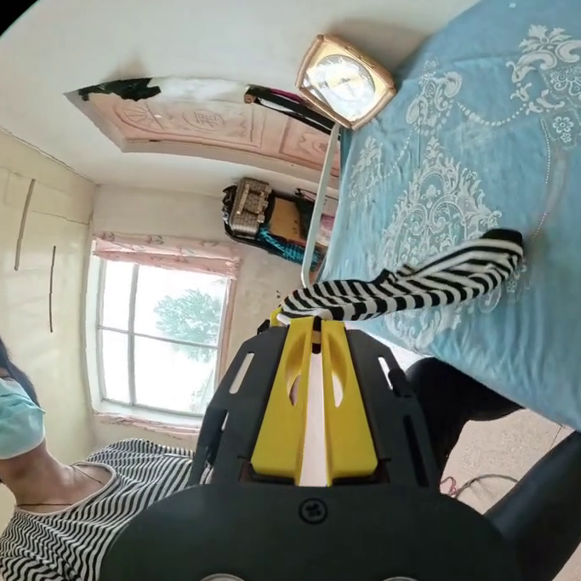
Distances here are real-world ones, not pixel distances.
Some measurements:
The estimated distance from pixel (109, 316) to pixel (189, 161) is 9.6 feet.
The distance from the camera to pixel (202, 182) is 9.4 feet.
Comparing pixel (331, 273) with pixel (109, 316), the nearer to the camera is pixel (331, 273).
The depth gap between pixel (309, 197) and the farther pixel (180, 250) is 2.0 feet.
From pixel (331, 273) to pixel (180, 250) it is 9.3 feet.
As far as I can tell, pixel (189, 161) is 7.5 feet from the camera.
